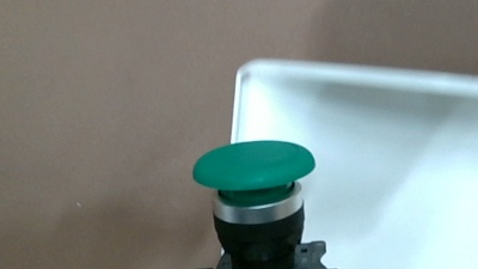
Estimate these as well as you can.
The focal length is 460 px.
Operator: Of the white tray near (472,195) and the green cap near (255,167), which is a longer way from the camera?
Robot: the white tray
Operator: How wide is the green cap near (255,167), so I know how far to open the claw?
Robot: about 1.4 inches
